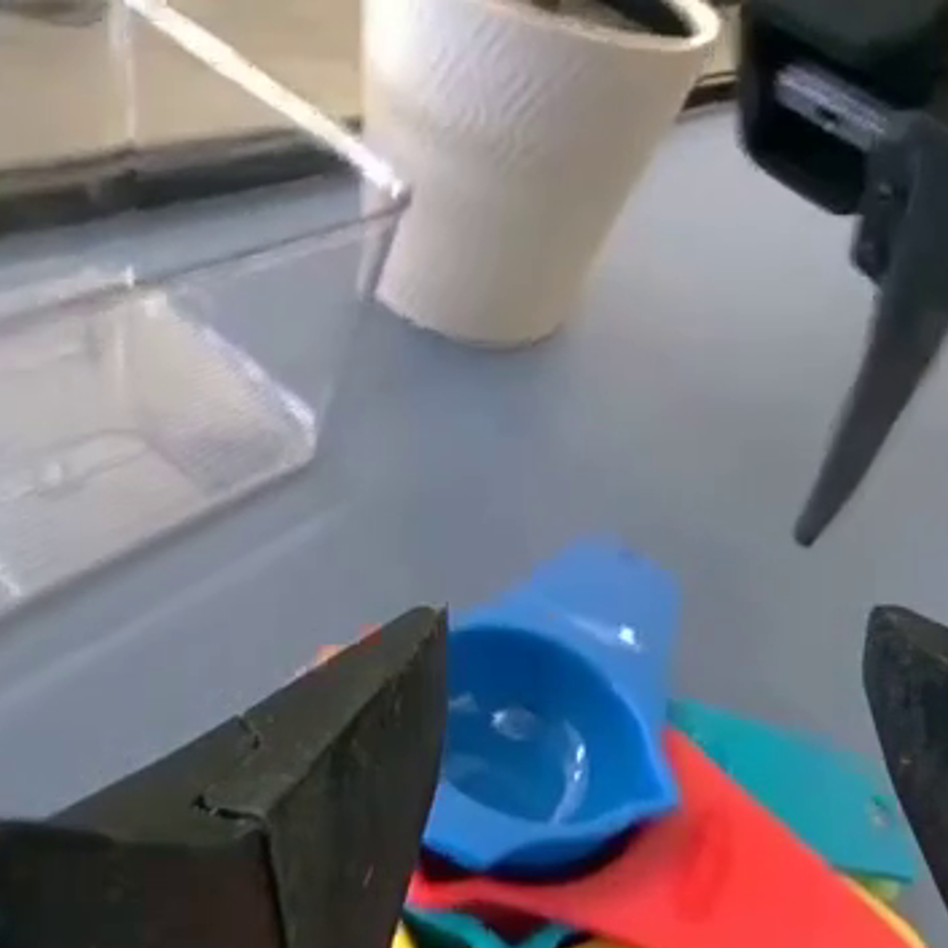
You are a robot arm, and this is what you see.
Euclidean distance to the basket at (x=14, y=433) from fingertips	238 millimetres
